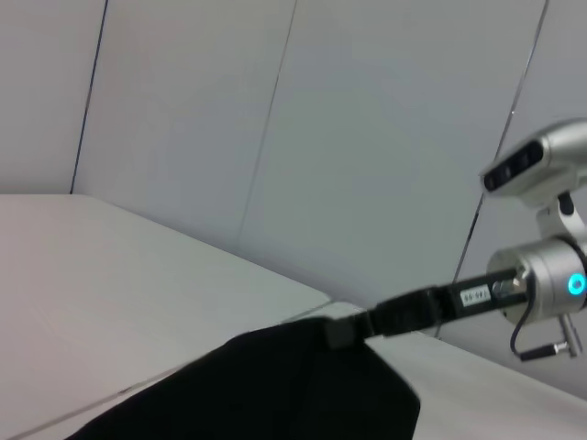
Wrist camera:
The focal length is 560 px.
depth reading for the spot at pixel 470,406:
64 cm.
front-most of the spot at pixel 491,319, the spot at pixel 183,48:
The spot at pixel 491,319.
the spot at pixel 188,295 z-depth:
74 cm.
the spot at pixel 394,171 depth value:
88 cm.
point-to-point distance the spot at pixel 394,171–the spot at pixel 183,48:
45 cm.
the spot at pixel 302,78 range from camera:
93 cm.
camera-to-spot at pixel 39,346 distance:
52 cm.
